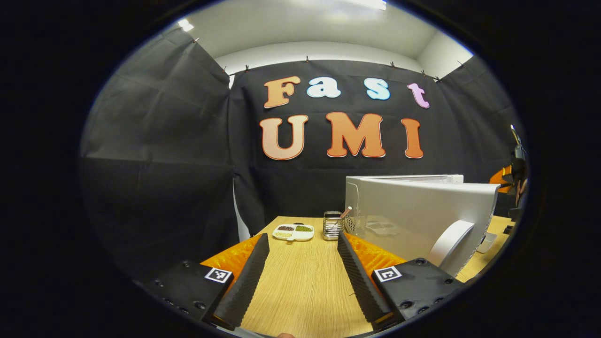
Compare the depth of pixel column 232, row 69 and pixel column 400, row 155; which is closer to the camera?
pixel column 400, row 155
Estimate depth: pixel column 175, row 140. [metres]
0.501m
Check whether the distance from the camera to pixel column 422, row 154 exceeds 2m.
nope
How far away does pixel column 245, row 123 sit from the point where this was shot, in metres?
0.998m
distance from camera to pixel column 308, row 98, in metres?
0.931m
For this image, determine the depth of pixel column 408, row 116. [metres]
0.812m
